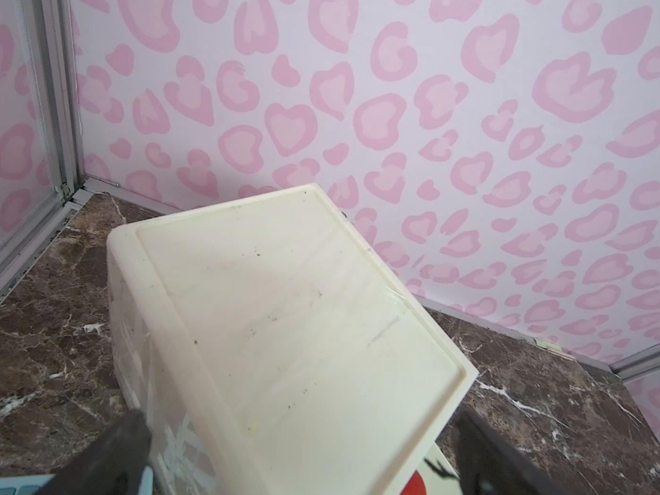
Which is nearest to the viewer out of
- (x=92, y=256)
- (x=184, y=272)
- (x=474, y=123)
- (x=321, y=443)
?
(x=321, y=443)

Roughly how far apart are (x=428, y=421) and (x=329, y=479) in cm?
7.8

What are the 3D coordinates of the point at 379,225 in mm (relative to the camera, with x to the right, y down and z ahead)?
(80, -34, 544)

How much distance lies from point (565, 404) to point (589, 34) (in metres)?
0.558

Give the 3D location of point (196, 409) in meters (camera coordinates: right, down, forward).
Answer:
(-0.065, 0.073, 0.147)

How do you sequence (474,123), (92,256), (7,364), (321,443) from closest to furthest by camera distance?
(321,443) → (7,364) → (92,256) → (474,123)

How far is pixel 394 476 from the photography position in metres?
0.168

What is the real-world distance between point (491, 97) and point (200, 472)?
468mm

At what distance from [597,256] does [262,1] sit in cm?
64.1

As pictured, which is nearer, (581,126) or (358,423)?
(358,423)

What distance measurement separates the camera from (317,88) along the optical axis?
40.2cm

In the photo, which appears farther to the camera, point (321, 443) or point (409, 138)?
point (409, 138)

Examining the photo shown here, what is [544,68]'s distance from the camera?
40.1 centimetres

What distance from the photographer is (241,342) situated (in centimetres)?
17.6

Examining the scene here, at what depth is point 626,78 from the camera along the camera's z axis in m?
0.412

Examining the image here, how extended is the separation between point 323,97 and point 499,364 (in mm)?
527

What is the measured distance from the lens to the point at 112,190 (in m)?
0.474

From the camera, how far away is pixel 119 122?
1.382 ft

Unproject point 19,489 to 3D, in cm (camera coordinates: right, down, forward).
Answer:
(-25.5, 18.6, 23.6)

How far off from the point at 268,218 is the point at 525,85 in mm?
365

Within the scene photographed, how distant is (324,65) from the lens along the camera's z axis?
38.6 centimetres

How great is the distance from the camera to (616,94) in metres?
0.423

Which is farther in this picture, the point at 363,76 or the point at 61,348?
the point at 363,76
